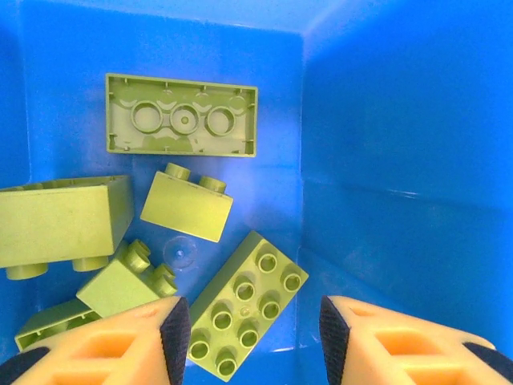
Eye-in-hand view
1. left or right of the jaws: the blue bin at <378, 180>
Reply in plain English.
Measured against the claw, the blue bin at <378, 180> lies right.
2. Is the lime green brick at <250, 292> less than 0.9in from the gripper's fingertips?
No
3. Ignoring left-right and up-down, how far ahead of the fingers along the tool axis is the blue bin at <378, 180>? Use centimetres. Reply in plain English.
Counting only the direction the gripper points, the blue bin at <378, 180> is ahead of the jaw tips by 3.3cm.
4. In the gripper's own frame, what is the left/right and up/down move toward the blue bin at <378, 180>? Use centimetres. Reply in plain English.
The sideways and vertical offset from the gripper's axis to the blue bin at <378, 180> is 4.4cm to the right and 2.8cm up.
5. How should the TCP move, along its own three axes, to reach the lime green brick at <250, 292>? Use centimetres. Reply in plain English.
The hand-frame displacement from the fingertips to the lime green brick at <250, 292> is 0.1cm to the left, 3.0cm down and 4.0cm forward.
